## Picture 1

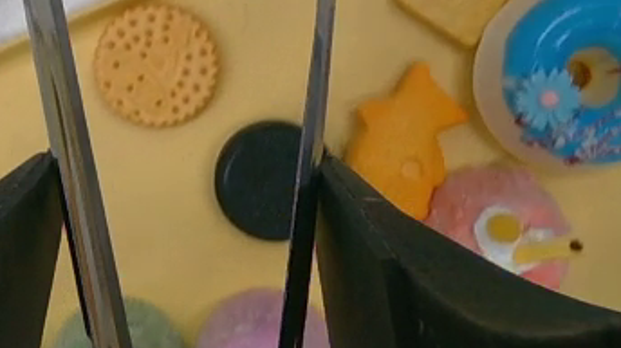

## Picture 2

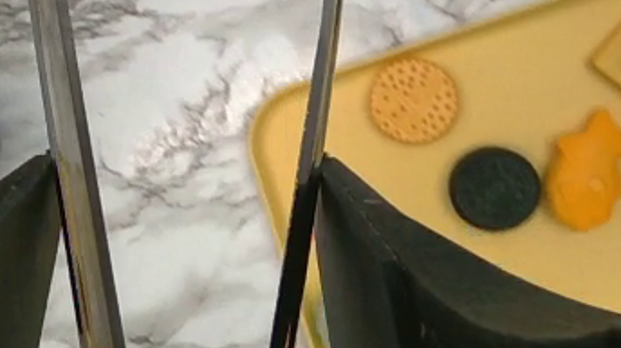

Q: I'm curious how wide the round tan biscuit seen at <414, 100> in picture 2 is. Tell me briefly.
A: Just about 1.9 inches.
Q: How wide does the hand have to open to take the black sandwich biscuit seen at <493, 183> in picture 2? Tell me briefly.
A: Roughly 1.8 inches.
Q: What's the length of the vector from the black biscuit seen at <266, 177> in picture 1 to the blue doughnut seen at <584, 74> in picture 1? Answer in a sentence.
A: The distance is about 4.6 inches.
